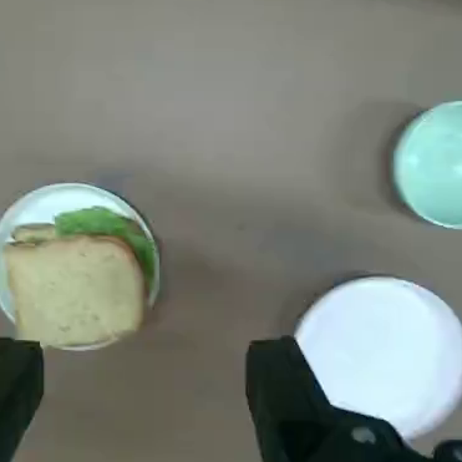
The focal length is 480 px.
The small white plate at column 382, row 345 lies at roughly 51.9 cm from the camera.
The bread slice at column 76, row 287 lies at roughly 48.1 cm from the camera.
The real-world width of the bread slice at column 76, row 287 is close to 13.5 cm.
